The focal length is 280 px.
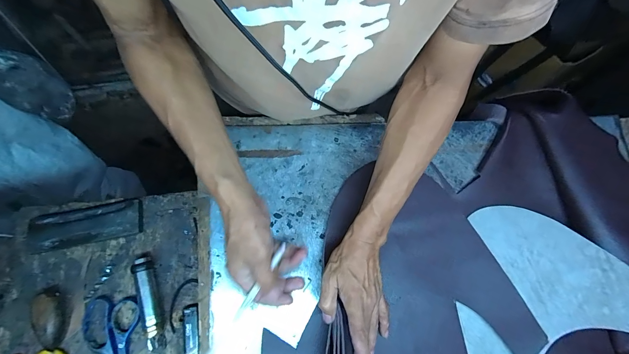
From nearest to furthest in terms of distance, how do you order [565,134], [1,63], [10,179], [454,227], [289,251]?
1. [289,251]
2. [454,227]
3. [565,134]
4. [10,179]
5. [1,63]

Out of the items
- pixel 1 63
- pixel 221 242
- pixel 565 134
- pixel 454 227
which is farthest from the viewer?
pixel 1 63

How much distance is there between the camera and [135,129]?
53.05 inches

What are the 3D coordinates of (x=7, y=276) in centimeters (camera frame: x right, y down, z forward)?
(-43.4, 14.2, 40.3)

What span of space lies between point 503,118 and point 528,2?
0.334m

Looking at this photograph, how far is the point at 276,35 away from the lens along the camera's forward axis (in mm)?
277

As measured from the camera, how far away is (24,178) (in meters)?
0.764

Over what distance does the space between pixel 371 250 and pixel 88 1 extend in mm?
1822

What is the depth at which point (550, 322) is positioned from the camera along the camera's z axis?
41.5 cm

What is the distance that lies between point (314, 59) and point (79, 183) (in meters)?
0.979

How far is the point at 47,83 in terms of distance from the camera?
47.08 inches

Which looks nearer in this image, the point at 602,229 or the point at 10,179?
the point at 602,229

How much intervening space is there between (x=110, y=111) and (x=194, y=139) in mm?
1334

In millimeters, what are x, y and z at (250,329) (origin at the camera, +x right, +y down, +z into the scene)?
(-88, 212, 395)

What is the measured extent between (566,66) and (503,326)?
3.915ft

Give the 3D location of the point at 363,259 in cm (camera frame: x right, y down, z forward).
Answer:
(6.5, 10.9, 37.6)

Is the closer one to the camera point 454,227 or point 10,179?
point 454,227

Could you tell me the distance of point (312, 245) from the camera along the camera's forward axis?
1.424ft

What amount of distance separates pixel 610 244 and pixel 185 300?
640 mm

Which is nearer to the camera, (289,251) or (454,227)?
(289,251)

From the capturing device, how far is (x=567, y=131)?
52.2 centimetres

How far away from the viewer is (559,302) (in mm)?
427

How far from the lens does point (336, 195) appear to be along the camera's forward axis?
455 mm
